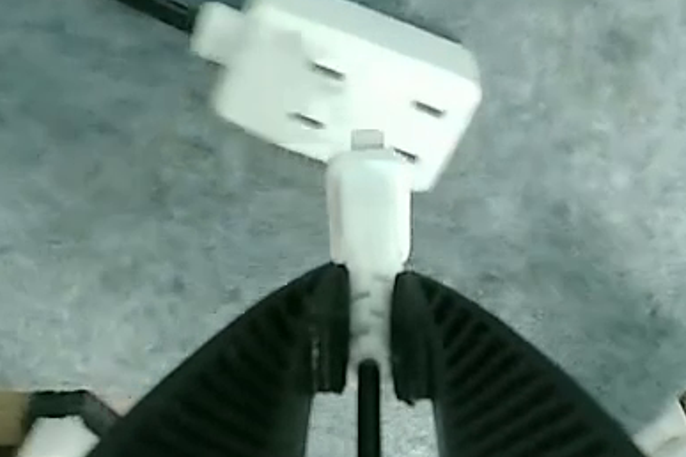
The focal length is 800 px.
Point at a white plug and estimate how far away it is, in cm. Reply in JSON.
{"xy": [321, 68], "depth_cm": 15.5}
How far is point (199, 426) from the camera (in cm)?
9.2
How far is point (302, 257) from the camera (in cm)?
20.1
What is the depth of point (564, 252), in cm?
21.1
